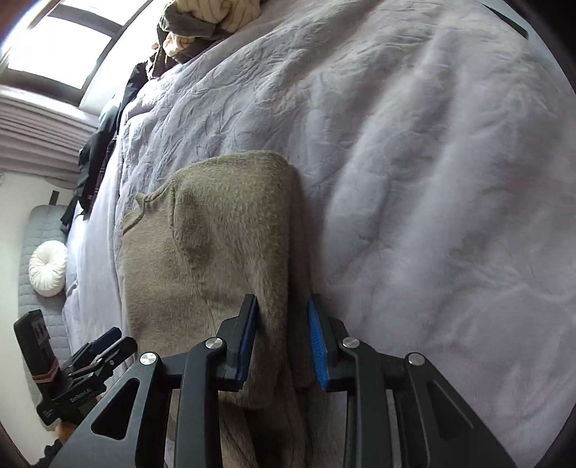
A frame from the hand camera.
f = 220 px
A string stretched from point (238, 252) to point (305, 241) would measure 4 cm.
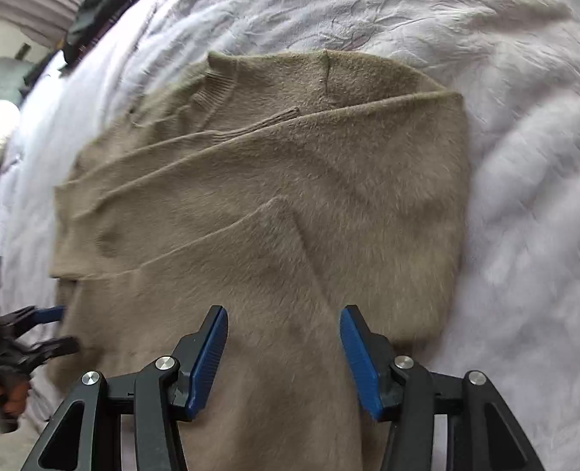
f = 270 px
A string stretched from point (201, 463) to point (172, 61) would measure 38 cm.
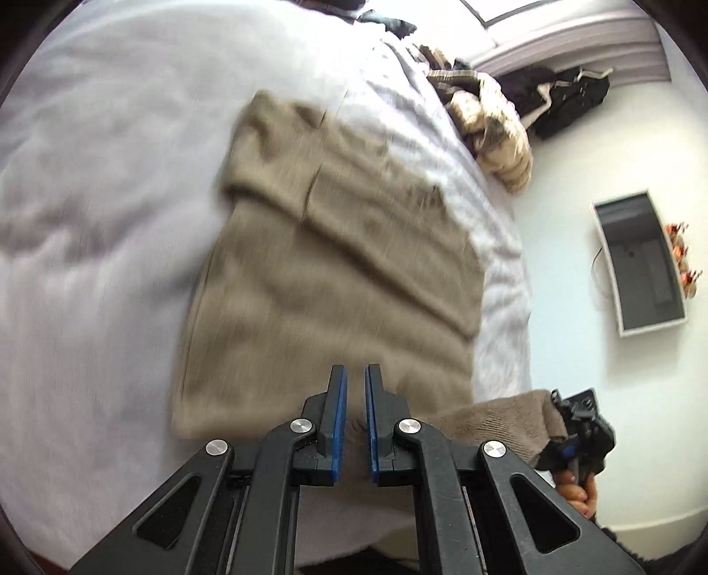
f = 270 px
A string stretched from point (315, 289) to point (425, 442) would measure 19 cm.
